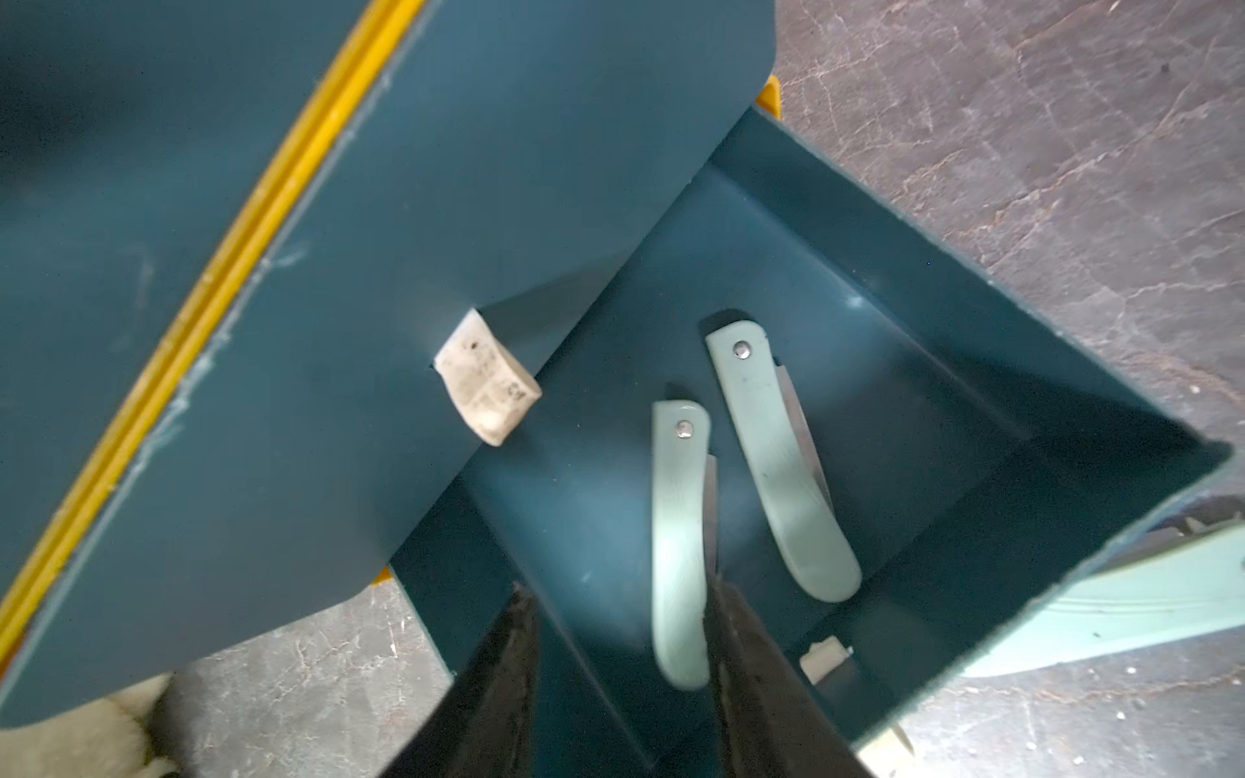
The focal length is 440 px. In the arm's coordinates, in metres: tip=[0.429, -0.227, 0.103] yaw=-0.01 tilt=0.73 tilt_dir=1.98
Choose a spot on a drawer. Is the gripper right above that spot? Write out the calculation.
Drawer: pixel (942, 284)
Going straight down, the gripper lands at: (693, 549)
Offset right in the picture ≈ 0.078 m
Offset up in the picture ≈ 0.074 m
Picture right, in the arm's axes = (cos(yaw), sin(yaw)) = (cos(-0.01), sin(-0.01)) = (1.000, -0.010)
Picture up, in the arm's axes = (-sin(yaw), cos(yaw)) = (0.010, 1.000)
Move = offset right × picture right + offset up × picture up = 0.078 × (1.000, -0.010) + 0.074 × (0.010, 1.000) = (0.079, 0.073) m
New position = tip + move = (0.429, -0.227) + (0.079, 0.073) = (0.508, -0.154) m
Length of the move = √(0.079² + 0.073²) = 0.108 m
Lined up (within 0.02 m)? 0.108 ≥ 0.02, so no
